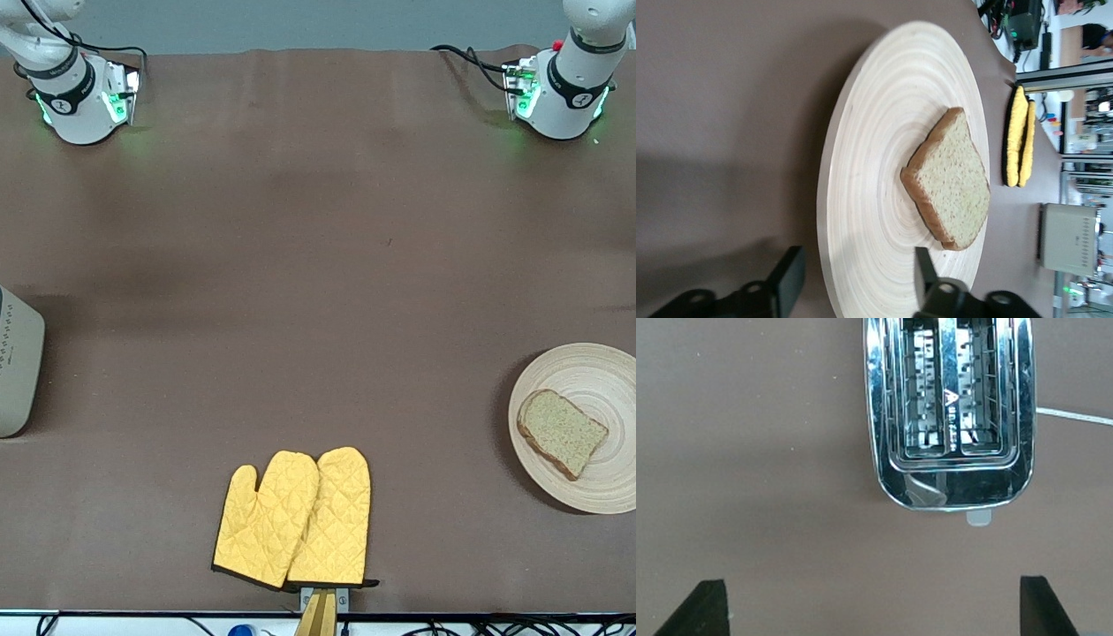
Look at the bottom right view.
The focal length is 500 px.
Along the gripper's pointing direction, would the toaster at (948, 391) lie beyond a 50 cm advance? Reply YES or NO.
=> NO.
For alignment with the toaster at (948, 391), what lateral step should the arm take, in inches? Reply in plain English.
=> Taken left-right from the claw, the toaster at (948, 391) is located 2.0 in right.
